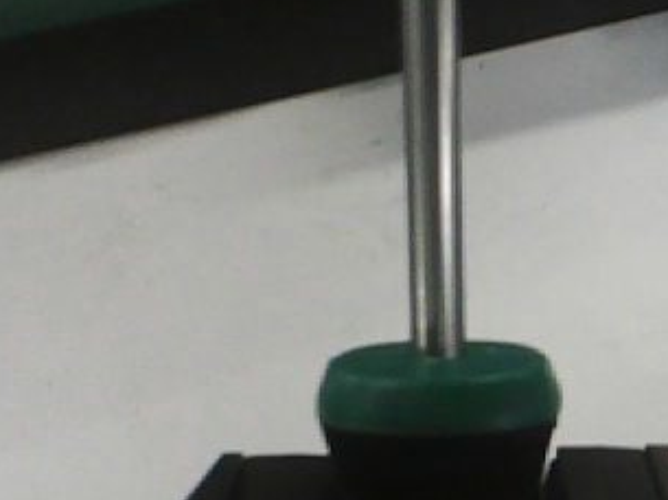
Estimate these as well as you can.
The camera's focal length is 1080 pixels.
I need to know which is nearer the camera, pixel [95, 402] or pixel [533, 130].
pixel [95, 402]

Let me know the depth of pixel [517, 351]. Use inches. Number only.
4.4

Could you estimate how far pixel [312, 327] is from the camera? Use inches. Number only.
20.4

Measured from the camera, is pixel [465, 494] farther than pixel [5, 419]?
Nope

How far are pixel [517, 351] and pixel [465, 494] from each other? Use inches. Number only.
0.7

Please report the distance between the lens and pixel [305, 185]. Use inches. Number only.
22.3

